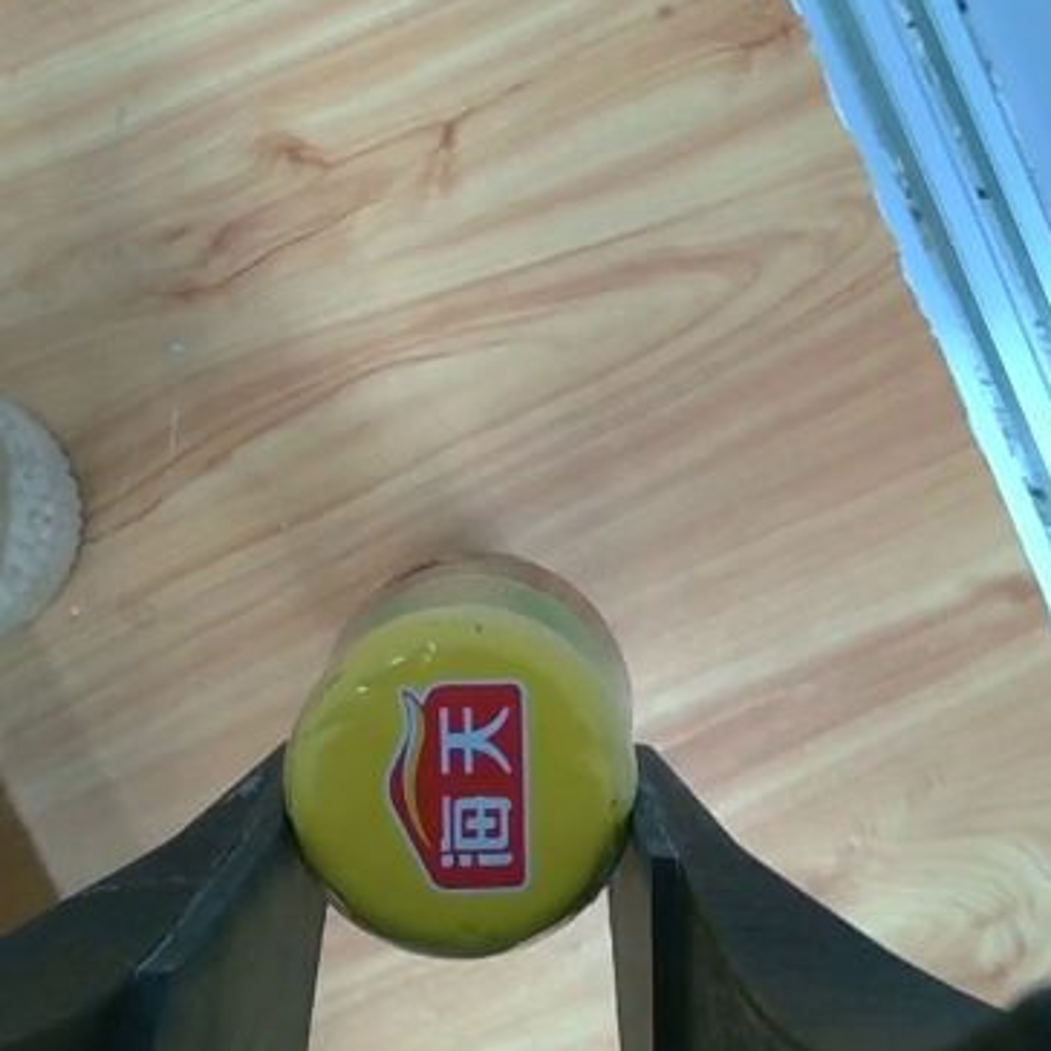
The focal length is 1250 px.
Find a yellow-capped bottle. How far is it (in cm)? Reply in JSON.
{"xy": [457, 757], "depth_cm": 11.9}
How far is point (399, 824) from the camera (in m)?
0.119
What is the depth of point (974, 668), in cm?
34.5
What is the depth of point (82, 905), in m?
0.094
